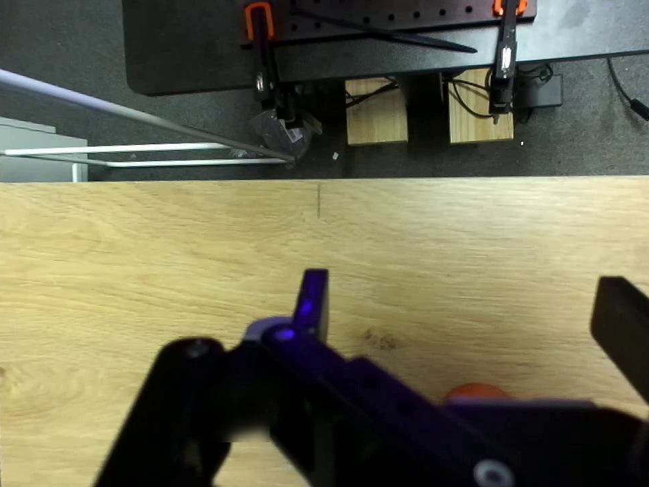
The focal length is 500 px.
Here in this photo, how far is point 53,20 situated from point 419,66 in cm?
158.6

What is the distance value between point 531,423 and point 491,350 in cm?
28.9

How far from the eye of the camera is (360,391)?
0.089m

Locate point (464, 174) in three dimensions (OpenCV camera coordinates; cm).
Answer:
(37.2, -18.2, 129.0)

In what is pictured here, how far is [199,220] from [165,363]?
12.54 inches

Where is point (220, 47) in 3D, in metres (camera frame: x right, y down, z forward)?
(-0.120, -0.227, 0.585)

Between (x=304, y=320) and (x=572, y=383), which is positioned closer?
(x=304, y=320)

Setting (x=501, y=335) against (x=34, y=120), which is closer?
(x=501, y=335)

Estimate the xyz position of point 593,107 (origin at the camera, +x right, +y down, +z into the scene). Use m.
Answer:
(0.675, -0.340, 1.202)

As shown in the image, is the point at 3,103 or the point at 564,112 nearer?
the point at 564,112

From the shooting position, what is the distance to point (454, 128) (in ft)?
4.043

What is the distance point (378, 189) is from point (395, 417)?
0.302 m

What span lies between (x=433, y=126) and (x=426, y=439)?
4.275 ft

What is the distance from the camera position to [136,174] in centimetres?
152.1

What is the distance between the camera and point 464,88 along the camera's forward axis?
1.207m

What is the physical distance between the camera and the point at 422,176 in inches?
51.78

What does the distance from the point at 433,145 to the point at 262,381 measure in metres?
1.263

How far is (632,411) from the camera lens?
0.336 meters

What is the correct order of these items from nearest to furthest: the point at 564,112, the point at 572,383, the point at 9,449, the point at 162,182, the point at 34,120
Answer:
the point at 572,383
the point at 162,182
the point at 9,449
the point at 564,112
the point at 34,120

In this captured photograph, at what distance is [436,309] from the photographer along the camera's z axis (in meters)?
0.369

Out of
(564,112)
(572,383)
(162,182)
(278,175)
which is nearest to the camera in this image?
(572,383)

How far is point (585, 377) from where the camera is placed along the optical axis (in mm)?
344

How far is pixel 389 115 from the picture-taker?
1314 millimetres
